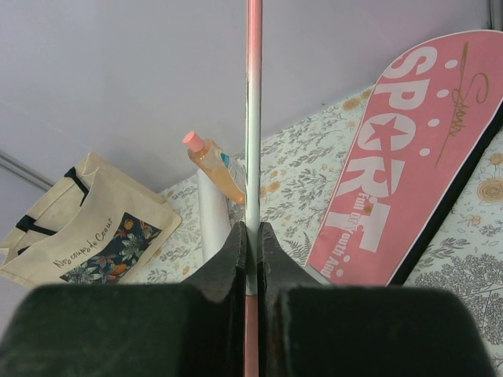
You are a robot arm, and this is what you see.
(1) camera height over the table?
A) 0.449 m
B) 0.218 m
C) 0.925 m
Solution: A
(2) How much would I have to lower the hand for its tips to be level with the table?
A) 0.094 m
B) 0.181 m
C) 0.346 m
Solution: C
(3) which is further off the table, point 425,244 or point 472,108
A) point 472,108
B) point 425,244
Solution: A
